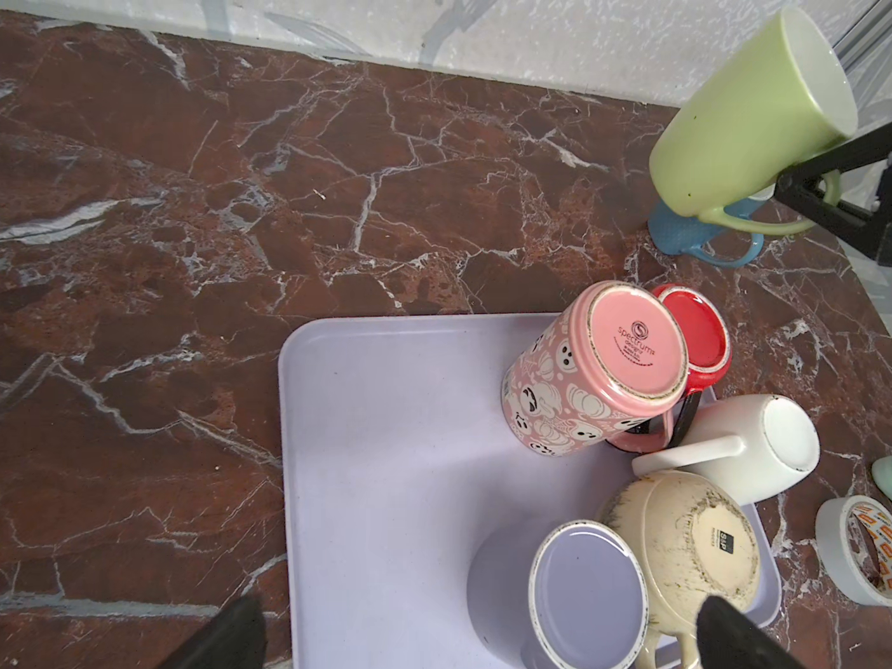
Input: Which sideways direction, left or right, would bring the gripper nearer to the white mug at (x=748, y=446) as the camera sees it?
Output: right
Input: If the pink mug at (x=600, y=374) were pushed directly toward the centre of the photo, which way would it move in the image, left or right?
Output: left
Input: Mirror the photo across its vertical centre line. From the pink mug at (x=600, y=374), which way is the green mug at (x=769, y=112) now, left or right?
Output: left
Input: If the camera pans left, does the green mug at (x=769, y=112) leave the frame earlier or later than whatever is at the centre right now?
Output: earlier
